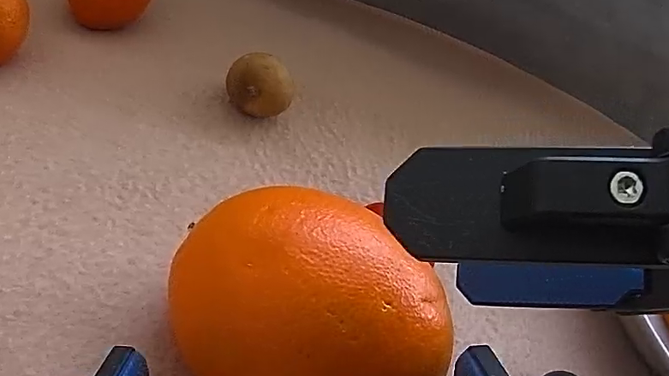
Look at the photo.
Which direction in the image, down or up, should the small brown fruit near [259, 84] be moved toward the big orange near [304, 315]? down
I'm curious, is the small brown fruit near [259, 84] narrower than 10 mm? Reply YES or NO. NO
